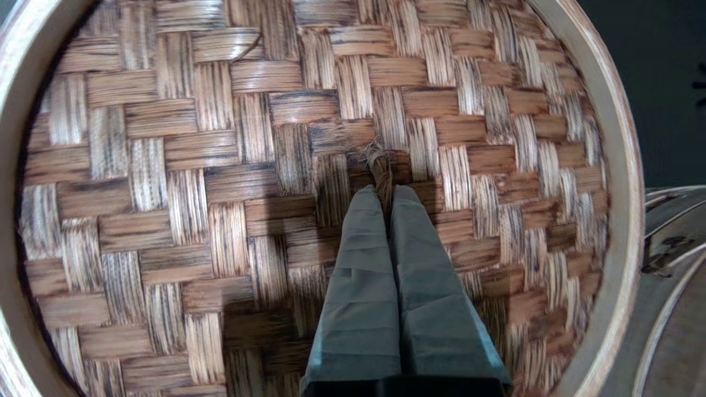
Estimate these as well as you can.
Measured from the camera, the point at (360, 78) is 6.0 in away.
